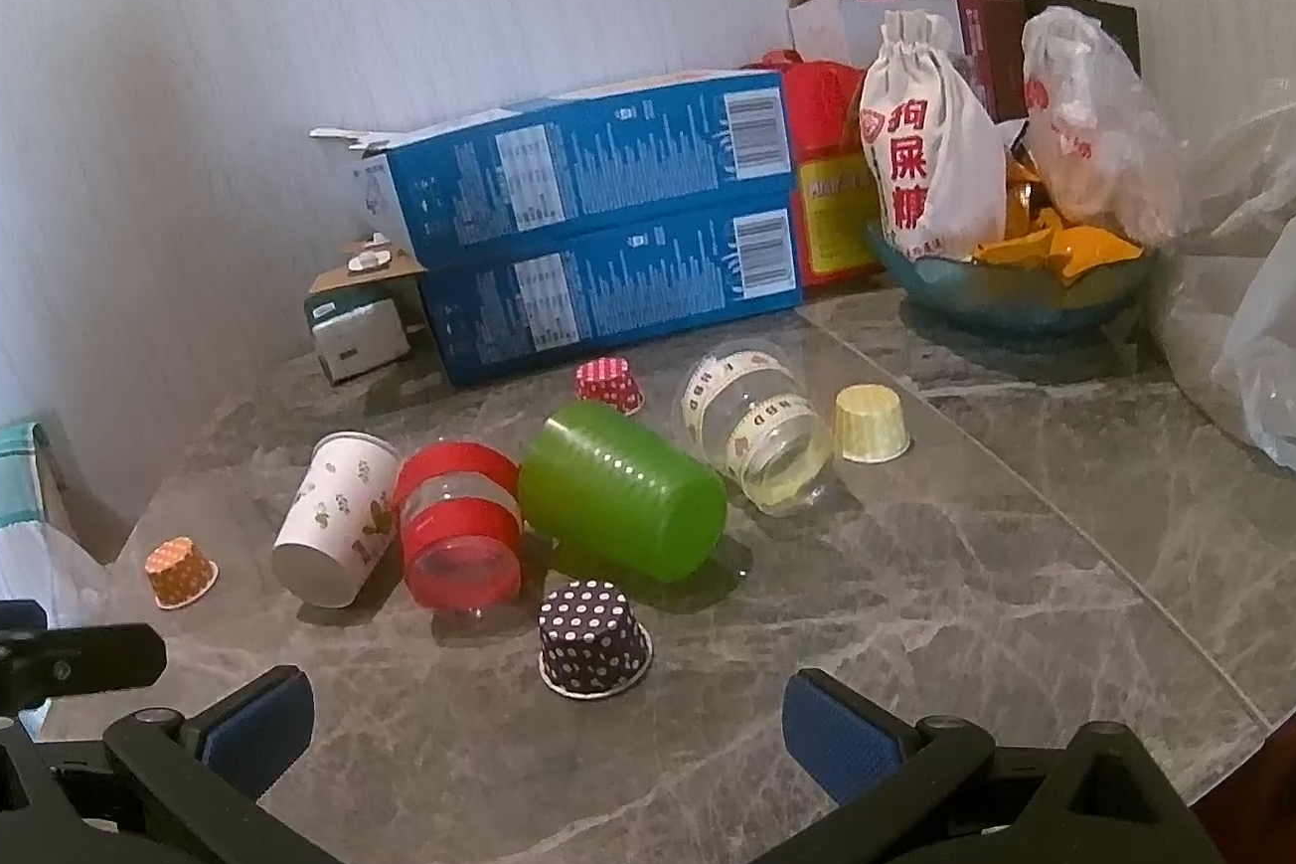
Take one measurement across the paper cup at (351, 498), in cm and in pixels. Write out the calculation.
Real size ~ 10.0 cm
Endpoints: (306, 604), (378, 438)
Apparent size = sqrt((378 - 306)**2 + (604 - 438)**2) = 181 px
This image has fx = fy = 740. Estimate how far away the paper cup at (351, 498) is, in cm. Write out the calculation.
Distance from the camera = focal length * real size / apparent size = 740 * 10.0 / 181 = 40.9 cm
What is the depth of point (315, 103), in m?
0.685
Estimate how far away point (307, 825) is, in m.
0.271
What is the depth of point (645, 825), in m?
0.241
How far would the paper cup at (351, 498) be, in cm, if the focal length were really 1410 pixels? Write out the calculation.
Distance from the camera = focal length * real size / apparent size = 1410 * 10.0 / 181 = 77.9 cm
